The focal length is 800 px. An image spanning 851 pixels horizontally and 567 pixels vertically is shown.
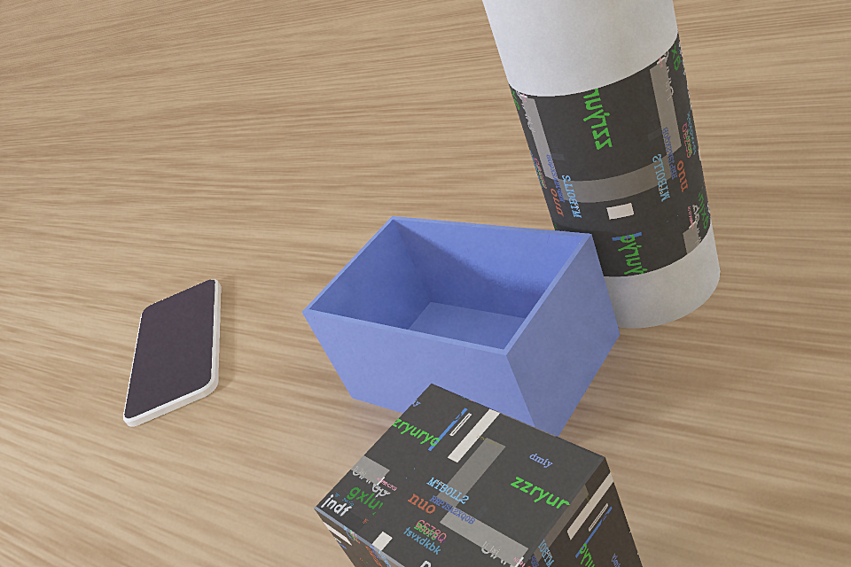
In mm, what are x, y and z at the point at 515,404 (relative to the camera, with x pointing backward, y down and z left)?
(-400, 61, -45)

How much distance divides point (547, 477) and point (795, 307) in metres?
0.255

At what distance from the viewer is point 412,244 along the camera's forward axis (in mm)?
518

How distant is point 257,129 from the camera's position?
945 mm

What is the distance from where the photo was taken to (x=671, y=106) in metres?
0.393

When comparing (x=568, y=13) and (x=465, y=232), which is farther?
(x=465, y=232)

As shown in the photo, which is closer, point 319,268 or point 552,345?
point 552,345

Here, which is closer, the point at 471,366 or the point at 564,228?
the point at 471,366

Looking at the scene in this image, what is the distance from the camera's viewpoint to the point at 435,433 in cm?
27.8

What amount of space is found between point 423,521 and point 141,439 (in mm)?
361

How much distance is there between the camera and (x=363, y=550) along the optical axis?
0.261m

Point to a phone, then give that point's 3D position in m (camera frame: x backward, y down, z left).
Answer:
[175,353], at (-0.607, 0.054, 0.191)

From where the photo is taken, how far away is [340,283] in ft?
1.584

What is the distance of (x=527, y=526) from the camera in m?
0.235

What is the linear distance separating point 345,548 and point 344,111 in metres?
0.679

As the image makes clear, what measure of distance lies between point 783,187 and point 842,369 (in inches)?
6.55

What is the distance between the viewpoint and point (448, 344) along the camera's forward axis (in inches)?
15.64

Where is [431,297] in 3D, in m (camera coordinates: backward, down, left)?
(-0.548, 0.009, -0.004)
